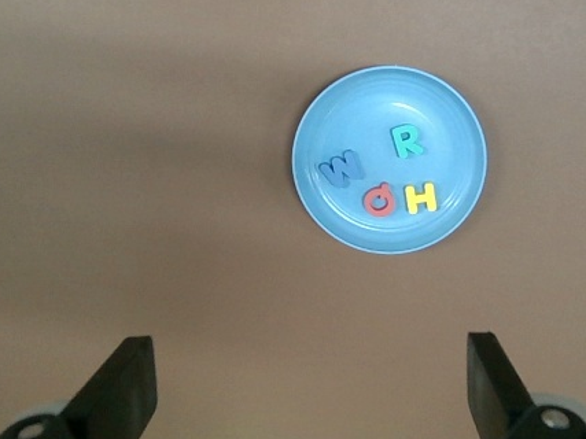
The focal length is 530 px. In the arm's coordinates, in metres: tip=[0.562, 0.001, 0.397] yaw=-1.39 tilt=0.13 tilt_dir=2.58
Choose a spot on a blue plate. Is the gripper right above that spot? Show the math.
Blue plate: at (389, 148)
Where the gripper would land: (366, 125)
Error right in the picture ~ 0.023 m
Error up in the picture ~ -0.026 m
Picture right, in the arm's axes = (cos(yaw), sin(yaw)) = (cos(-1.39), sin(-1.39)) = (0.180, -0.984)
Picture up, in the arm's axes = (-sin(yaw), cos(yaw)) = (0.984, 0.180)
Move = error right * picture right + error up * picture up = 0.023 * (0.180, -0.984) + (-0.026) * (0.984, 0.180) = (-0.021, -0.027) m
New position = tip + move = (0.562, 0.001) + (-0.021, -0.027) = (0.541, -0.026) m
Distance to move = sqrt((-0.021)**2 + (-0.027)**2) = 0.034 m
Lined up (within 0.02 m)? 0.034 >= 0.02, so no
